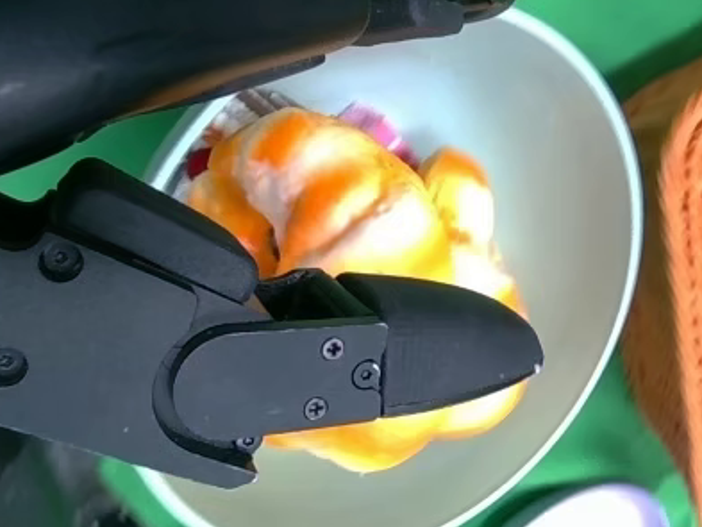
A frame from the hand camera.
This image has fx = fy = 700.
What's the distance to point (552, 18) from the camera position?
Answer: 32.0 cm
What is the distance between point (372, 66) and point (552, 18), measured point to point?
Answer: 10.5 cm
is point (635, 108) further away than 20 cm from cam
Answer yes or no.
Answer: yes
